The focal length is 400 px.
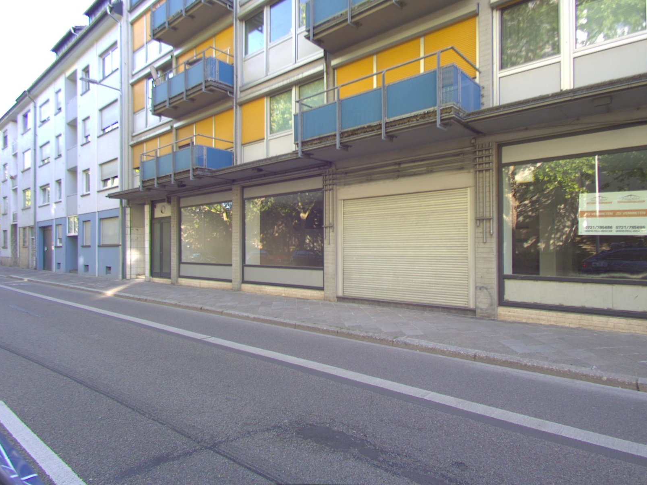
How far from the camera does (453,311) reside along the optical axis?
8433 mm

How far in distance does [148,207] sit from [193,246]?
9.44ft

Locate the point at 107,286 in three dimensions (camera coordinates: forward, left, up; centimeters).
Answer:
(1657, 895, -177)

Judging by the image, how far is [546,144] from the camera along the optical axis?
24.1ft

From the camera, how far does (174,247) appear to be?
1573cm

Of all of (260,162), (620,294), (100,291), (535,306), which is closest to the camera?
(620,294)

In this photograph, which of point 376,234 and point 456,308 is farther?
point 376,234

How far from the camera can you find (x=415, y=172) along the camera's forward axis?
9003 mm

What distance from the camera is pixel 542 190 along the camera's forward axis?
12.0 metres

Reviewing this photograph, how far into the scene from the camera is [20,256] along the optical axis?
103 feet

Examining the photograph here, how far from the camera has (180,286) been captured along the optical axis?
50.8 ft

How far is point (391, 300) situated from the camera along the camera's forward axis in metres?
9.47

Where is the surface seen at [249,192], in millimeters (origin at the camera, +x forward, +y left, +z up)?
(12851, 2366, 1565)

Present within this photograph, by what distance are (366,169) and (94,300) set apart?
377 inches

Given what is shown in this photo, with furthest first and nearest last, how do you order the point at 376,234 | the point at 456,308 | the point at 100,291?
the point at 100,291
the point at 376,234
the point at 456,308

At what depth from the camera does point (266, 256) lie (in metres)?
19.2

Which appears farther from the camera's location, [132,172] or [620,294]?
[132,172]

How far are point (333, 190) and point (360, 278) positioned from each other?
2324 mm

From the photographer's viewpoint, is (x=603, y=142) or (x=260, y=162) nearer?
(x=603, y=142)

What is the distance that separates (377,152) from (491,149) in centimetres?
256

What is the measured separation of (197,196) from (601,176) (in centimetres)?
1291

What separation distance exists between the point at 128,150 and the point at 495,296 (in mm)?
16948

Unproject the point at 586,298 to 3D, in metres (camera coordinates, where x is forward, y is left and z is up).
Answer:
(7.00, -4.50, -0.93)
